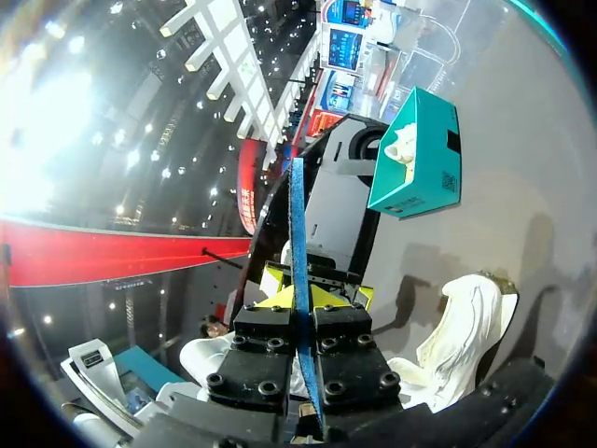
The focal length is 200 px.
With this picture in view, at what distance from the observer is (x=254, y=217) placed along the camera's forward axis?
655.6 centimetres

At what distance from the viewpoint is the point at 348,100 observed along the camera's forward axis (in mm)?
6234

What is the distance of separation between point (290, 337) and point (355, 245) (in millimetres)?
2722

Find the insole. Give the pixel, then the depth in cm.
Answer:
(298, 233), 10.3 cm

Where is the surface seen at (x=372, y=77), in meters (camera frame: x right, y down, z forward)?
(2.154, -4.240, 4.740)

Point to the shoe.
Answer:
(462, 340)

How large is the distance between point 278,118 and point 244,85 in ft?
6.46

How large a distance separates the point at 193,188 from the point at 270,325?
257.54 inches

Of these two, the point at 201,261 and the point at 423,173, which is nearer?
the point at 423,173

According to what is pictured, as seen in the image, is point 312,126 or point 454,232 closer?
point 454,232

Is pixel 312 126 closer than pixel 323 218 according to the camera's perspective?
No

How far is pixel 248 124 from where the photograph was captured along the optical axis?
6.52m

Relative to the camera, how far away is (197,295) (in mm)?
6114

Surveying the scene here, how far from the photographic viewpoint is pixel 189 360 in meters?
0.35

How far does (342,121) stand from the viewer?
2.87 meters

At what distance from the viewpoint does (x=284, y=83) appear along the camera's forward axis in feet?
22.19

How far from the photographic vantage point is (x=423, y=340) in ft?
1.02

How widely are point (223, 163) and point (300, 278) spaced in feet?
23.18

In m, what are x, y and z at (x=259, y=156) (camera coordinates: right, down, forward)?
(-1.472, -2.008, 6.496)
